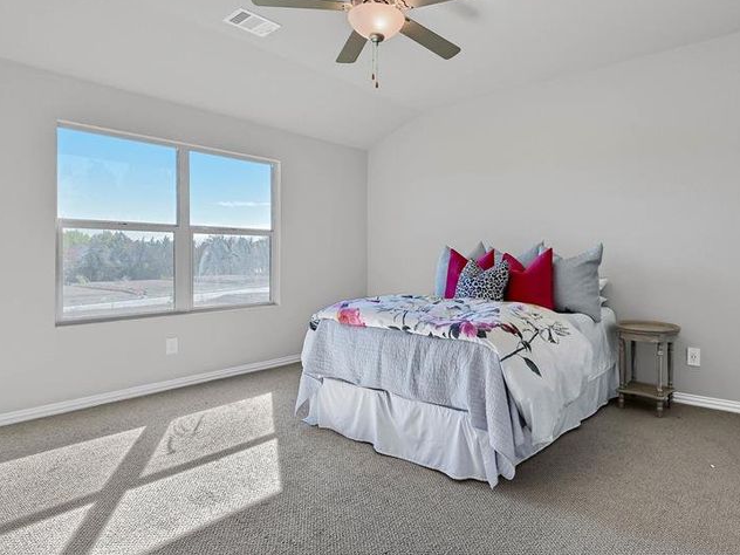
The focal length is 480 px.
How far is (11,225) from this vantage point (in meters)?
3.38

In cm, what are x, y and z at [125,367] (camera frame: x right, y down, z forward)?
(-177, 66, 387)

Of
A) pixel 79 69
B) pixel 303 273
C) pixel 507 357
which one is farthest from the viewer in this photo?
pixel 303 273

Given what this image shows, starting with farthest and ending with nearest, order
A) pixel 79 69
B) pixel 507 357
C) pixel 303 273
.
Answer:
1. pixel 303 273
2. pixel 79 69
3. pixel 507 357

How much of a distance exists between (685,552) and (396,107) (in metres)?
4.10

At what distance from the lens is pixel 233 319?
14.6 feet

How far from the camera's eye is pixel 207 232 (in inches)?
172

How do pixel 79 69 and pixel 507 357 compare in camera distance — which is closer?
pixel 507 357

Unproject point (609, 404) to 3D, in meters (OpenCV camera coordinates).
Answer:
(1.69, 0.89, 3.23)

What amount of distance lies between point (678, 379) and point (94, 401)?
4.14 m

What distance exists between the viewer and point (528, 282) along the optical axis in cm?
316

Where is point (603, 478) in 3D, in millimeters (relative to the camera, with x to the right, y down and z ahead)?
(1119, 955, 2200)

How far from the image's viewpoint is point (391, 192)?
517 centimetres

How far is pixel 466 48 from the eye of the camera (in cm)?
336

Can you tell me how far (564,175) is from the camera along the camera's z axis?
377 centimetres

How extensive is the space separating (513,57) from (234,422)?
10.5ft

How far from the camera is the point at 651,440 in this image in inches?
102

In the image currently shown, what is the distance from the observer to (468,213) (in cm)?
445

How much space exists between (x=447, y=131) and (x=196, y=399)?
319 cm

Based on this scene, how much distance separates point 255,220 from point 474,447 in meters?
3.18

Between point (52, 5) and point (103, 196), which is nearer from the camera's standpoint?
point (52, 5)

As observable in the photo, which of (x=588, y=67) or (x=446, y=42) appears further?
(x=588, y=67)

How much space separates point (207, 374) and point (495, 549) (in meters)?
3.12
